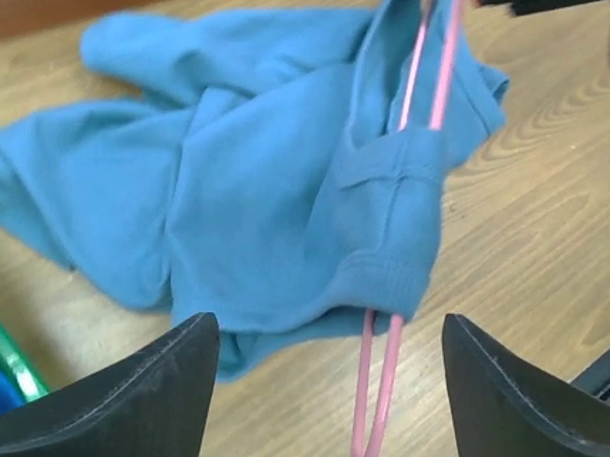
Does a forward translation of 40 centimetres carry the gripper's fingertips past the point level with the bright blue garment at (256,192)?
Yep.
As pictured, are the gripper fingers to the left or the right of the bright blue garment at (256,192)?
Right.
